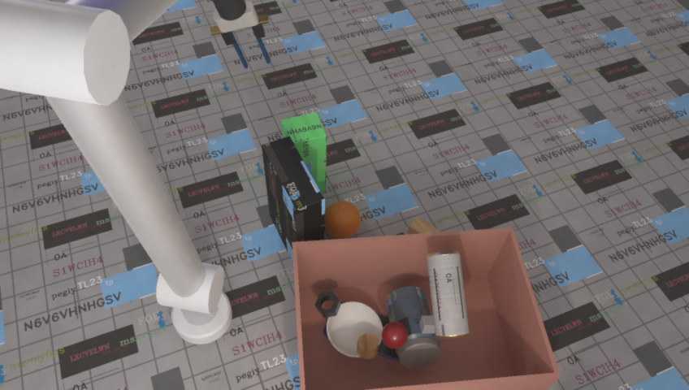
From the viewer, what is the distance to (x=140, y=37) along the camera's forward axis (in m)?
1.504

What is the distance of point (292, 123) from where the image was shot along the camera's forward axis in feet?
3.613

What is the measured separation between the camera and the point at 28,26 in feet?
1.484

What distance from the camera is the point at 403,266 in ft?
3.468

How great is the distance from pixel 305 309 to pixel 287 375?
12.7 cm

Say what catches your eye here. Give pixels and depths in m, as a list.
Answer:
- jar (410, 315): 0.975 m
- can (448, 295): 0.899 m
- ball (394, 335): 0.918 m
- bowl (353, 327): 1.039 m

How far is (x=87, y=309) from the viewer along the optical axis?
1.059m

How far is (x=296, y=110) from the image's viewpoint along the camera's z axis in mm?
1372

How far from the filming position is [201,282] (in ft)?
2.979

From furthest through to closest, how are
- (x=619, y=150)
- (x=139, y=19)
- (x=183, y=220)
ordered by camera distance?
(x=619, y=150) > (x=183, y=220) > (x=139, y=19)

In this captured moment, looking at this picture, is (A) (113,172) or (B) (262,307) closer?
(A) (113,172)

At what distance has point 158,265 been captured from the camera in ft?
2.666

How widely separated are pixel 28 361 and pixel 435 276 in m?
0.713

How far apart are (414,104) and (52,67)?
1.034 meters

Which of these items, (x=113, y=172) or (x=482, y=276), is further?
(x=482, y=276)

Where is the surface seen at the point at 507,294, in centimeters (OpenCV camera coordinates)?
(28.9, 17.6, 102.2)

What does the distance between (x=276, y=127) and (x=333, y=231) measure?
13.28 inches

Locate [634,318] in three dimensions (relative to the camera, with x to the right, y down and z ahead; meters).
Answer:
(0.549, 0.234, 1.091)
